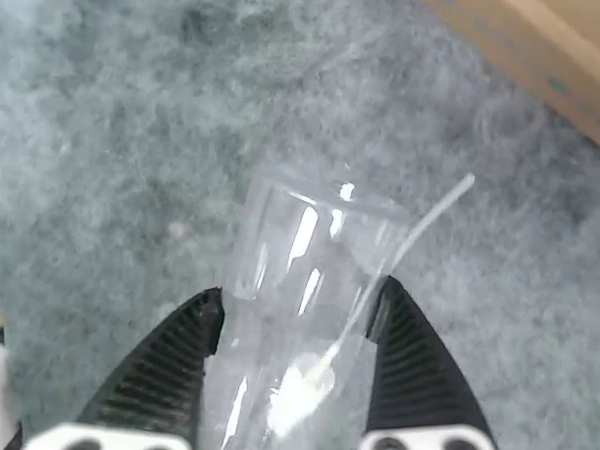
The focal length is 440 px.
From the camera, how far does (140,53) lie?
16.8 cm

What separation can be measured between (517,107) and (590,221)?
0.192ft

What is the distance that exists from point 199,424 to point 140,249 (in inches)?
4.88

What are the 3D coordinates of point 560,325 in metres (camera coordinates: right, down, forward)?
(0.116, 0.045, 0.200)

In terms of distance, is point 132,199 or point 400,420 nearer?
point 400,420

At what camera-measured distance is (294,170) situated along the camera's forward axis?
18.0 centimetres

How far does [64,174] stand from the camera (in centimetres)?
18.3

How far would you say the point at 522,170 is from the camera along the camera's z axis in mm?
178

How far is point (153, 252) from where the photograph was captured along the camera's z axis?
193 millimetres

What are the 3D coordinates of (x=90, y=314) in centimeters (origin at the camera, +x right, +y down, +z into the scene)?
(-9.5, 4.1, 20.4)

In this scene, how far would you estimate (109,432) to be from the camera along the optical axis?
0.074m

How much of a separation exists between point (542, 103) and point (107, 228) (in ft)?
0.596

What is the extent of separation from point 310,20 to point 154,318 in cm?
14.3

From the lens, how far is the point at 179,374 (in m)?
0.095

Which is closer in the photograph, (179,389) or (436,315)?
(179,389)

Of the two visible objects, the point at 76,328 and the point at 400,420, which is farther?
the point at 76,328

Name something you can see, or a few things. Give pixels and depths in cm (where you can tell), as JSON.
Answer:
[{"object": "clear bottle", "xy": [312, 257]}, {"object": "thin dip tube", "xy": [435, 212], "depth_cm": 18.5}]

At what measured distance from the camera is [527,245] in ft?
0.618
